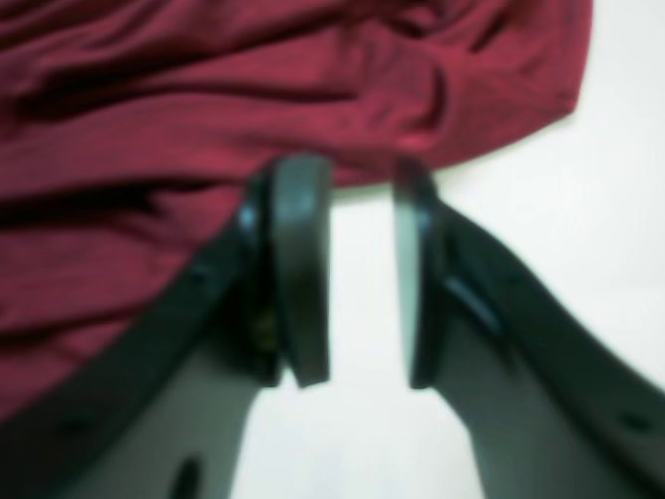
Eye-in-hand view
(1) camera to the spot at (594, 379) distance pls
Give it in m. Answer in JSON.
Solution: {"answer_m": 0.061}
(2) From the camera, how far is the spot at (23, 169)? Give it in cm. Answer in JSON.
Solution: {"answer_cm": 23.1}
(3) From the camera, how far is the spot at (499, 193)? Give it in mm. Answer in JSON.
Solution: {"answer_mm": 242}
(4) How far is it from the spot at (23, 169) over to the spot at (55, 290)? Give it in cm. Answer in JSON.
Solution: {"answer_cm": 5.4}
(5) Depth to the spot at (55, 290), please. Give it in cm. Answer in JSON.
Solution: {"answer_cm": 22.1}
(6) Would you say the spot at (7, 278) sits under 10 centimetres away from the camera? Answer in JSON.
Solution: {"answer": false}
